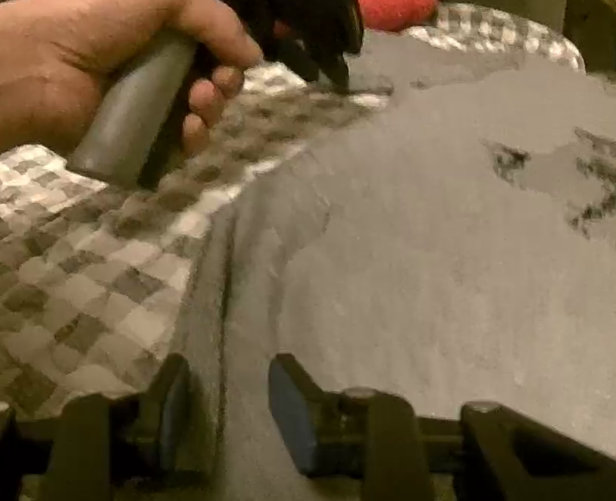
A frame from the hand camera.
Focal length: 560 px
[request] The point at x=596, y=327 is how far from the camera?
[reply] 20.7 centimetres
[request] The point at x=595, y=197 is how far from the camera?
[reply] 29.2 centimetres
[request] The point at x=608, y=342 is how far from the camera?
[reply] 19.9 centimetres
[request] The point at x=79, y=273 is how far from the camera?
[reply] 23.2 centimetres
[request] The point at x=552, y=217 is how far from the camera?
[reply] 27.3 centimetres
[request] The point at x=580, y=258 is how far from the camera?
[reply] 24.5 centimetres
